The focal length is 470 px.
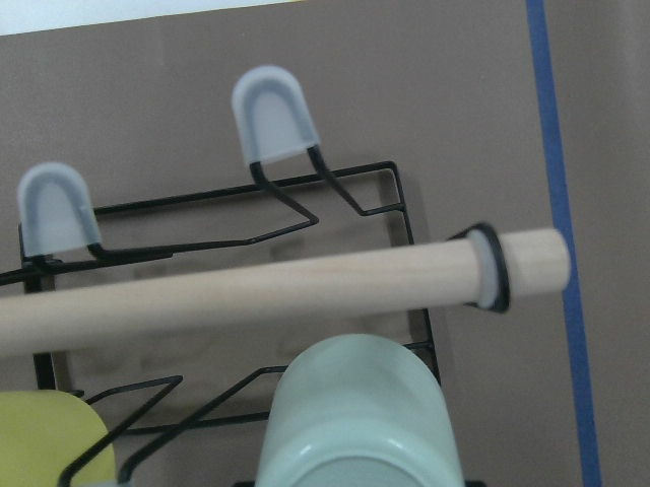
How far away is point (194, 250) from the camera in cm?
28.5

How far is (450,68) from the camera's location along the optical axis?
0.284 meters

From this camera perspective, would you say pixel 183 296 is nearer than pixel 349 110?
Yes

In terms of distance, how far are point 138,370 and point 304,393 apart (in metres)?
0.176

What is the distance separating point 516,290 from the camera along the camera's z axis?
9.6cm

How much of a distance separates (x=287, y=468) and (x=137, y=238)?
0.686 ft

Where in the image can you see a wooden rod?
(253, 288)

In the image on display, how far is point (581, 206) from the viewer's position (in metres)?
0.273

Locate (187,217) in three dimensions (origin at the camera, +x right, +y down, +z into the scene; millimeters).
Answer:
(-84, -17, 289)

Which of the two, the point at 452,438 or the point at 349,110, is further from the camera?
the point at 349,110

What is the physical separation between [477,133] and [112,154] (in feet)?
0.738

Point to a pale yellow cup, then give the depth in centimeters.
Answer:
(41, 441), 16.7 centimeters

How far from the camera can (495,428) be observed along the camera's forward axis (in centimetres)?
26.7

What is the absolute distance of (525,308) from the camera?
0.271 m

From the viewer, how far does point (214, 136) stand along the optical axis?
29.1 centimetres

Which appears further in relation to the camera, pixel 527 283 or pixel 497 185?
pixel 497 185

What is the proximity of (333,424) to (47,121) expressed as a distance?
0.280 metres

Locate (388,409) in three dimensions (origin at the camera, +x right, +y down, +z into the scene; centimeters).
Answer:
(1.8, 4.7, 13.4)

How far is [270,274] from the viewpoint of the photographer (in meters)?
0.103
